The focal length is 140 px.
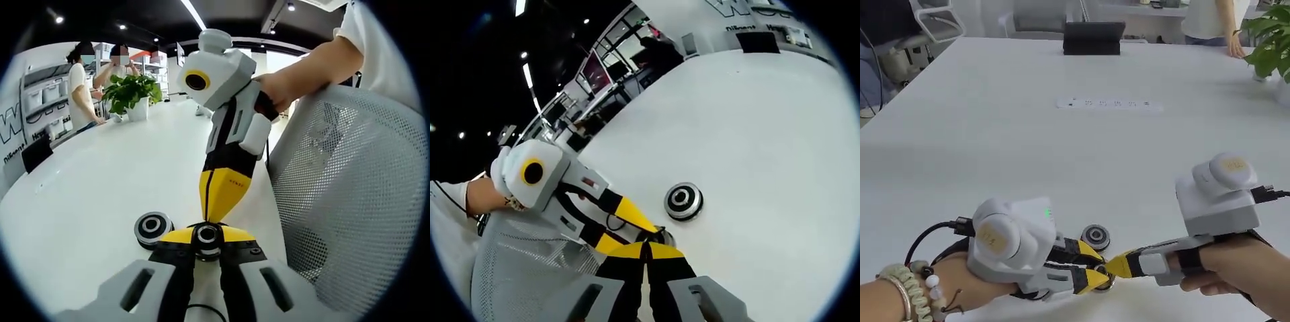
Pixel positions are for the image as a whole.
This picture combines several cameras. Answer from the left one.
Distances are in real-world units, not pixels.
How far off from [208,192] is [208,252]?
0.182 feet

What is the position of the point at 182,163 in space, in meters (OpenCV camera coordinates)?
(-0.059, 0.000, 0.273)

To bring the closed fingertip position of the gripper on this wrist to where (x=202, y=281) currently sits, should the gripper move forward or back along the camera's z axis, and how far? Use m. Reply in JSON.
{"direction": "back", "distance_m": 0.022}

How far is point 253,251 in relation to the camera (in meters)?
0.073

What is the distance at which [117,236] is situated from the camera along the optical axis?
4.96 inches

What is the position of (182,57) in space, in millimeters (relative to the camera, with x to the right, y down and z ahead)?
(-459, -1622, 1690)

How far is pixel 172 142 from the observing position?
375 millimetres

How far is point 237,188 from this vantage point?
11.1 centimetres

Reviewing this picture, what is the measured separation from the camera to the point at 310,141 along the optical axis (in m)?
0.181

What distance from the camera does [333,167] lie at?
131mm

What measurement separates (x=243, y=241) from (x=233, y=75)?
14.0cm

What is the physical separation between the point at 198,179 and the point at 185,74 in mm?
158

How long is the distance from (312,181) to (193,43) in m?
6.364

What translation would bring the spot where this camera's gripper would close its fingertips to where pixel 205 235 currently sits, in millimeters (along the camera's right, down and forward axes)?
(-10, 9, 6)

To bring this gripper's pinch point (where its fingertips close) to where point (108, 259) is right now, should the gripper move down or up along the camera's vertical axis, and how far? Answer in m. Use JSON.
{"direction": "down", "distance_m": 0.047}

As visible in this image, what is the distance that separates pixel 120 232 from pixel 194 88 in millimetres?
190

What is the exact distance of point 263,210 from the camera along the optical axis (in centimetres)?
16.7

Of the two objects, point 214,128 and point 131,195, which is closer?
point 214,128

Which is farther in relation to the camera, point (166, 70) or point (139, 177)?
point (166, 70)

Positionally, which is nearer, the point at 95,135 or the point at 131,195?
the point at 131,195

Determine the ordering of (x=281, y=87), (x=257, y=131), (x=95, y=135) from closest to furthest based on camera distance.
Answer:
(x=257, y=131) < (x=281, y=87) < (x=95, y=135)

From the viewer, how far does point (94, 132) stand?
63.1 cm

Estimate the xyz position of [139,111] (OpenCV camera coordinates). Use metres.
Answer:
(-0.415, -0.298, 0.693)

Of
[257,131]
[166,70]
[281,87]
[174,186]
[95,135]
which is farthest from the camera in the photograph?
[166,70]

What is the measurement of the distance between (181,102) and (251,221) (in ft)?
5.160

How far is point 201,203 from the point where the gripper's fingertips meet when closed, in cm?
2.8

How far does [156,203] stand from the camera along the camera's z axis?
181 millimetres
